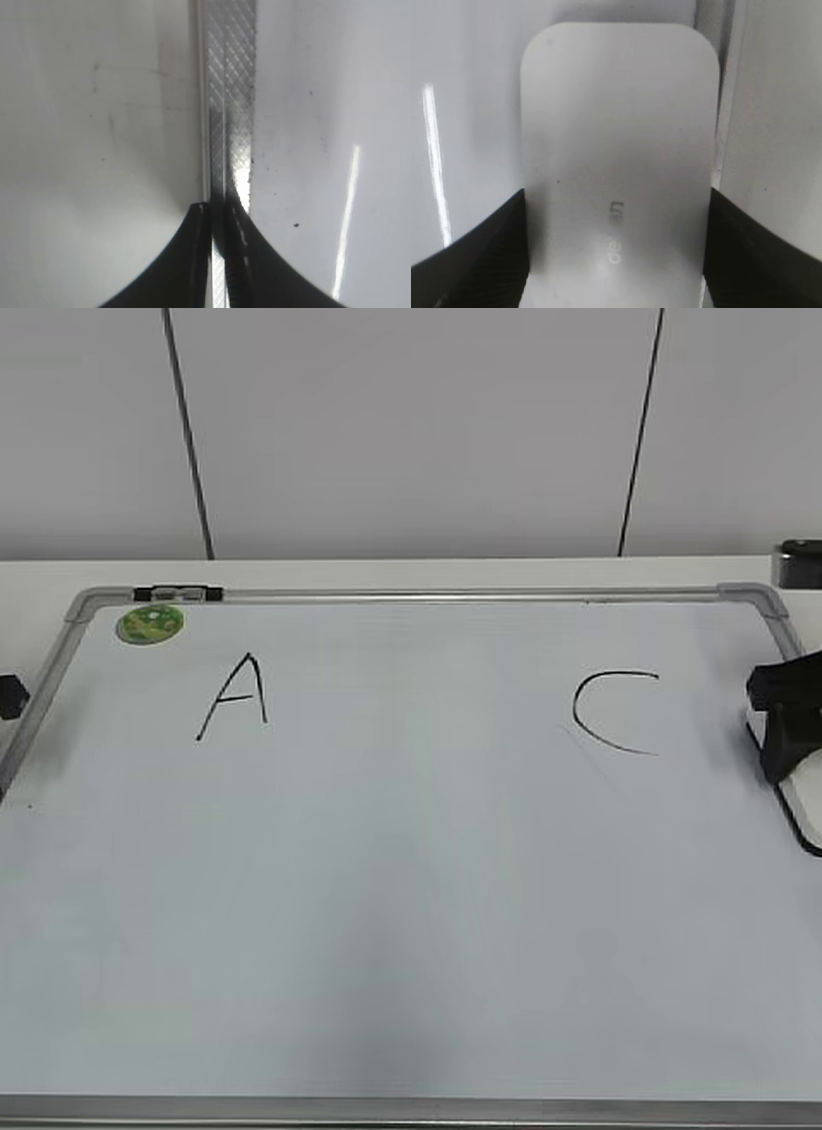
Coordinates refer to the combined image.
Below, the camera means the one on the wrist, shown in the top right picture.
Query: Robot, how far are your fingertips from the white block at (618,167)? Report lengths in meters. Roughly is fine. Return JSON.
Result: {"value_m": 0.03}
